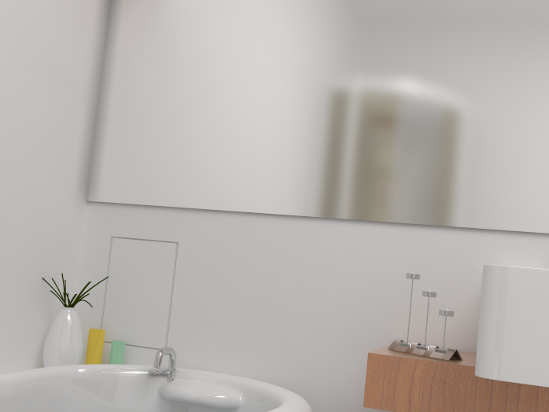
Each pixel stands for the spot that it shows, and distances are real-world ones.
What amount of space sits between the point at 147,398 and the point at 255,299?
1.35 ft

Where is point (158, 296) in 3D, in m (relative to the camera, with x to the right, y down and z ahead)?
(-0.36, 0.28, 2.16)

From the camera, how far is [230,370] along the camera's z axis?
2052 mm

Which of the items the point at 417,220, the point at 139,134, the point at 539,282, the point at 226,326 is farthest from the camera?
the point at 139,134

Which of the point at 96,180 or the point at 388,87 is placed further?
the point at 96,180

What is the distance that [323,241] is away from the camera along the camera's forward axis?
201 cm

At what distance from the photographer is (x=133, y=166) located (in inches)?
88.1

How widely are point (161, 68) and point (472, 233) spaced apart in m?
1.10

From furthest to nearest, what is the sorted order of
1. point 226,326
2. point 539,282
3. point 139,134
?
1. point 139,134
2. point 226,326
3. point 539,282

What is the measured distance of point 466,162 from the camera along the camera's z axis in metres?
1.90

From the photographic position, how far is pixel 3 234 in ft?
6.33

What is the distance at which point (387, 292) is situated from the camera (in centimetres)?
193

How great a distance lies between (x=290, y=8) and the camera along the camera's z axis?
2130 millimetres

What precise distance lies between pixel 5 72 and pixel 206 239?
73 cm

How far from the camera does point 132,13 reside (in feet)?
7.59

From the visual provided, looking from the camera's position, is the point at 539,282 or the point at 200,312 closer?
the point at 539,282

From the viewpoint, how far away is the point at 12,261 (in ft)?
6.46

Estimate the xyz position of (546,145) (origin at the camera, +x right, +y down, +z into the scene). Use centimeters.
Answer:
(72, -16, 184)

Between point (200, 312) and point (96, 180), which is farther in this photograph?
point (96, 180)

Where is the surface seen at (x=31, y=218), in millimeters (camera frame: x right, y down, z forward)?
(-702, 38, 2034)

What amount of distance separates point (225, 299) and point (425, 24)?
3.24ft

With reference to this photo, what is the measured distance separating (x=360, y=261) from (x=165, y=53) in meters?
0.92

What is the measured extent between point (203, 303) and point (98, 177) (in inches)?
21.6
